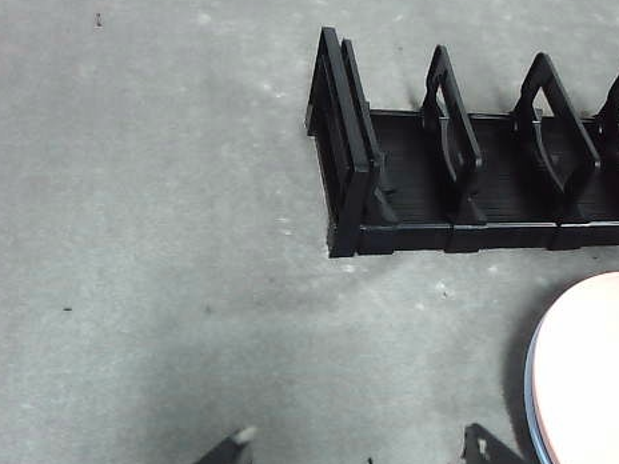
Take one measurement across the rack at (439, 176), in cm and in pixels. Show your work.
Actual span ~ 13.0 cm
Edges: (540, 54), (540, 247)
Apparent span = 247 - 54 = 193 px
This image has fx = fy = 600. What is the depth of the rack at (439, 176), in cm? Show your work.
Depth = focal length * actual span / apparent span = 600 * 13.0 / 193 = 40.4 cm
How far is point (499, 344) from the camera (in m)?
0.373
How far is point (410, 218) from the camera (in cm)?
39.8
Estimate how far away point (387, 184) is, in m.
0.406
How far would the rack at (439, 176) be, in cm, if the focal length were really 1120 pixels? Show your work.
Depth = focal length * actual span / apparent span = 1120 * 13.0 / 193 = 75.4 cm
